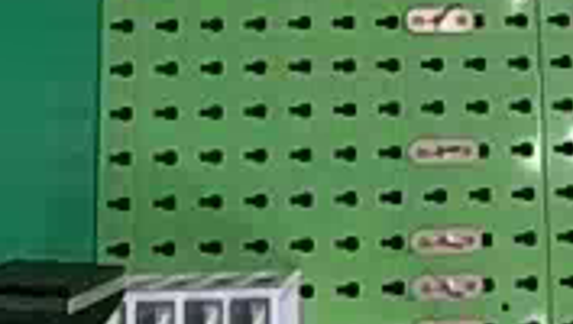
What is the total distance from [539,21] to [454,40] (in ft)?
0.334

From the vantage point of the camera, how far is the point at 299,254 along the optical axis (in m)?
0.795

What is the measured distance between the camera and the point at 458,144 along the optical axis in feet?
2.543

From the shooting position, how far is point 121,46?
832mm

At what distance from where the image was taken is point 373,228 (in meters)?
0.785

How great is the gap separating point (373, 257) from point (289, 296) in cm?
12.0

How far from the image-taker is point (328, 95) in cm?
79.8

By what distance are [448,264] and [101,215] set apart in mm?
386

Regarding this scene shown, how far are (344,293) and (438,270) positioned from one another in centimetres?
11.0

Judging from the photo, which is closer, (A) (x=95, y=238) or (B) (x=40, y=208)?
(B) (x=40, y=208)

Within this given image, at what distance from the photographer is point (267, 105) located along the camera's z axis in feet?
2.642

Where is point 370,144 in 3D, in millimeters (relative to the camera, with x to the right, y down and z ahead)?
(97, -20, 789)

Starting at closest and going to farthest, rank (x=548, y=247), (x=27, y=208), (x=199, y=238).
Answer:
(x=27, y=208)
(x=548, y=247)
(x=199, y=238)

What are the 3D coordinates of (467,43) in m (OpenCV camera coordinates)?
(0.209, -0.136, 0.778)

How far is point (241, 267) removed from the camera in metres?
0.802

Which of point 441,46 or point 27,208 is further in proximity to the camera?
point 441,46

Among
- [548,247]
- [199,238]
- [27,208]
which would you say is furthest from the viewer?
[199,238]

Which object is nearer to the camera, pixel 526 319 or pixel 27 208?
pixel 27 208

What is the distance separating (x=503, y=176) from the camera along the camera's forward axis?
0.767 metres

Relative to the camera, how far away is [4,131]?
638mm

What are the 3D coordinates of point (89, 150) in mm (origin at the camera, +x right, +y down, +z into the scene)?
(-208, -14, 810)

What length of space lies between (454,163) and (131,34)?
0.396 m

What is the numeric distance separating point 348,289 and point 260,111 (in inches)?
8.99
